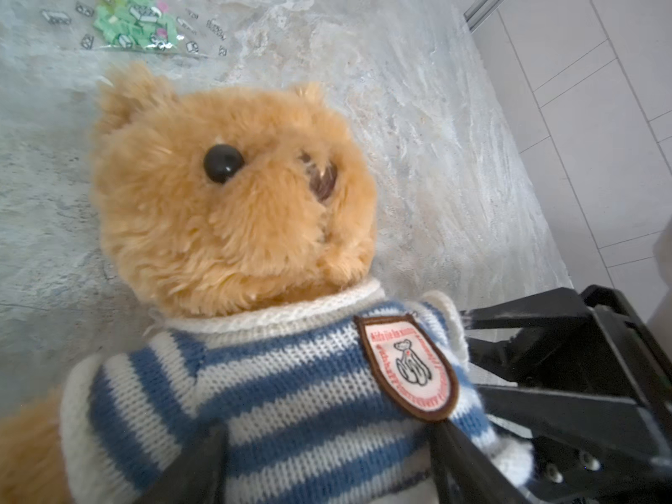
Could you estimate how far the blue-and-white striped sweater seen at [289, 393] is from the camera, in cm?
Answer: 8.0 cm
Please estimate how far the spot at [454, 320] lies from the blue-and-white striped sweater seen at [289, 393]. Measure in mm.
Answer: 79 mm
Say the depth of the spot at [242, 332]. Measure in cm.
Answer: 9.0 cm
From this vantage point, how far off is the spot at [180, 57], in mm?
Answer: 202 mm
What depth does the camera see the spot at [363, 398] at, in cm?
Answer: 8.2 cm
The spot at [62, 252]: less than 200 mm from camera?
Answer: yes
